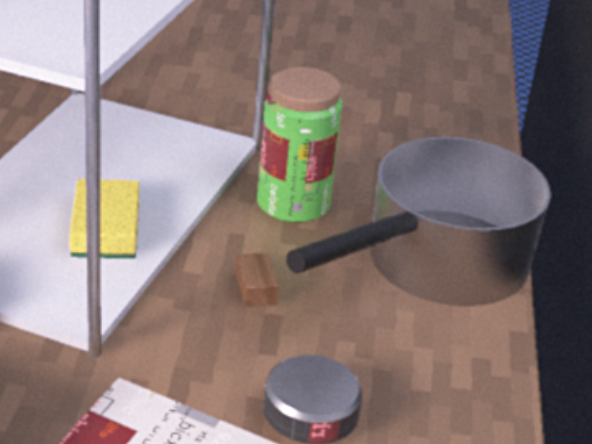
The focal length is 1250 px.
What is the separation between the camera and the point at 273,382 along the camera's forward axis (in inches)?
43.00

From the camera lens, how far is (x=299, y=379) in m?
1.10

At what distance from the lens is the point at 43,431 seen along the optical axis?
3.492ft

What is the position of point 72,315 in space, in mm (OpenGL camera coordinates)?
(-213, -90, -1178)

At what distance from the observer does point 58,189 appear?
1351mm

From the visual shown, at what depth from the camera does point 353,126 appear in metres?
1.53

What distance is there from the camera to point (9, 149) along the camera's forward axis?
142.8cm

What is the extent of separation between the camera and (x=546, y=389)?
65.21 inches

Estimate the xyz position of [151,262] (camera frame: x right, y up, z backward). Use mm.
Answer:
(-146, -42, -1257)

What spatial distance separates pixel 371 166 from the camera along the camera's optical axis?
1.46 m

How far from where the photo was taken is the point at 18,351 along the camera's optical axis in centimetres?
114.5
